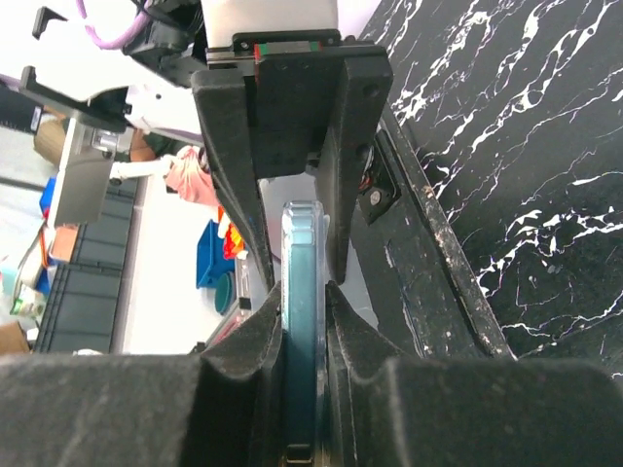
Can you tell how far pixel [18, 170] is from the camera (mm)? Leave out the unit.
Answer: 2730
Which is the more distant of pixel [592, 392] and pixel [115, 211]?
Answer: pixel [115, 211]
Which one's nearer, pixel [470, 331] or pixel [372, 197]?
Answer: pixel [470, 331]
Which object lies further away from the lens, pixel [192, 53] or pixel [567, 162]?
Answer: pixel [567, 162]
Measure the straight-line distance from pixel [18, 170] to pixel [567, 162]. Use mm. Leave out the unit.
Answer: 3385
